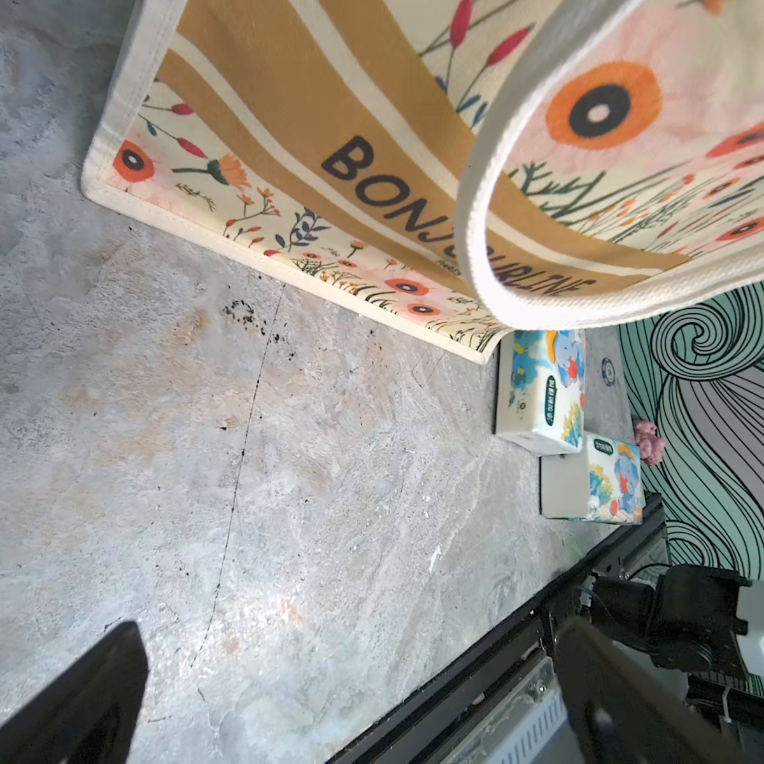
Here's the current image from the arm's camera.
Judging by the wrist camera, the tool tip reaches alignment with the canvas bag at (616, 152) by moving up.
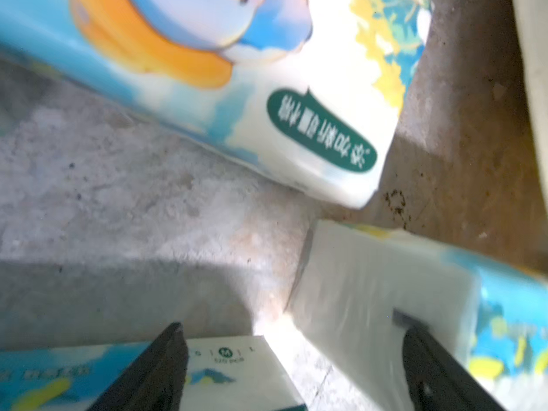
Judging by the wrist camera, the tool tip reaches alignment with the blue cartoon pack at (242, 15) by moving up.
